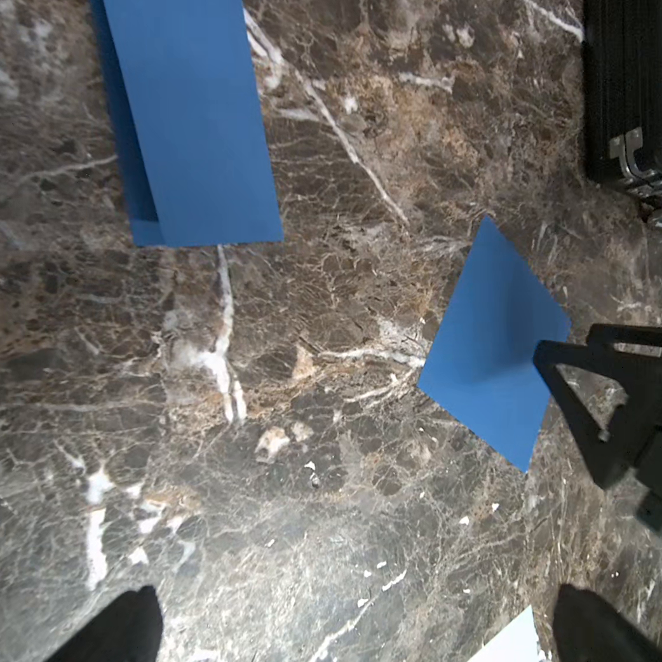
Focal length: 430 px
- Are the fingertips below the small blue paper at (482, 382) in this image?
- yes
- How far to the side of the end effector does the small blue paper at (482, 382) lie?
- 7.8 centimeters right
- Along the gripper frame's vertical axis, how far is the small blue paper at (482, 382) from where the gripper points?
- 4.3 centimeters down
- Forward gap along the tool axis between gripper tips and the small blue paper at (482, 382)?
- 17.6 centimeters
